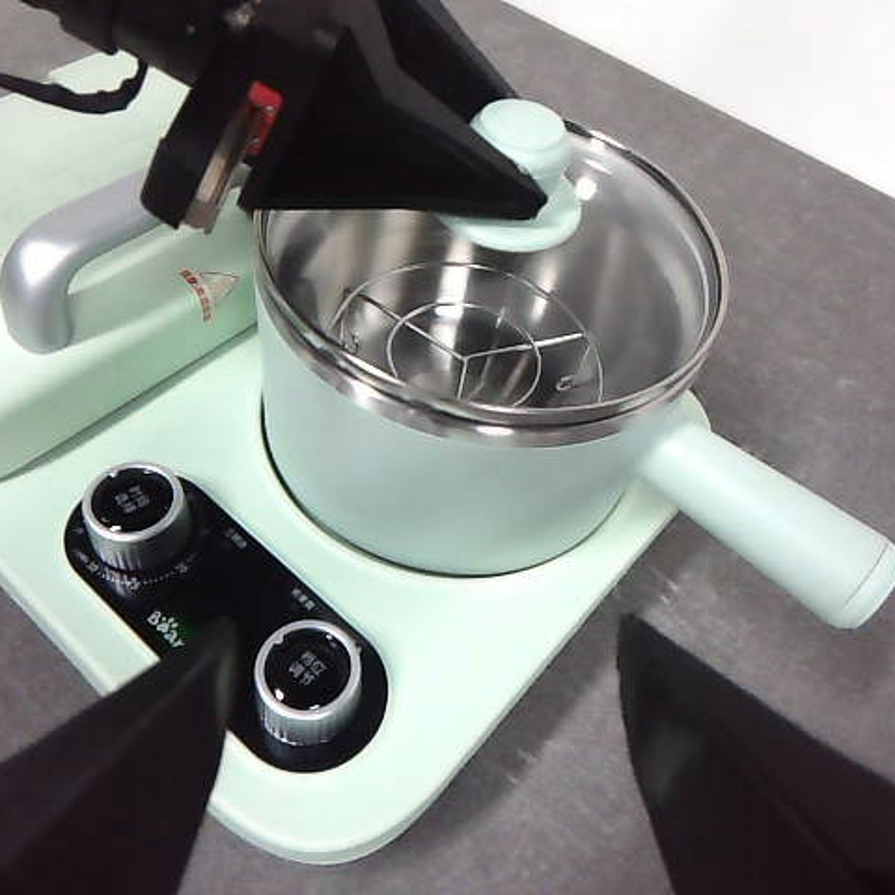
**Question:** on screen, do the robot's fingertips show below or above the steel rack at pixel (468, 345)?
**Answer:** Below.

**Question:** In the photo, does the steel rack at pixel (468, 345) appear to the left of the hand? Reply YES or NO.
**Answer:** NO.

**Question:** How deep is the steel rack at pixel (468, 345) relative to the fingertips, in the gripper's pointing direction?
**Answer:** About 22.7 centimeters.

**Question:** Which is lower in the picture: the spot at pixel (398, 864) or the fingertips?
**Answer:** The spot at pixel (398, 864).

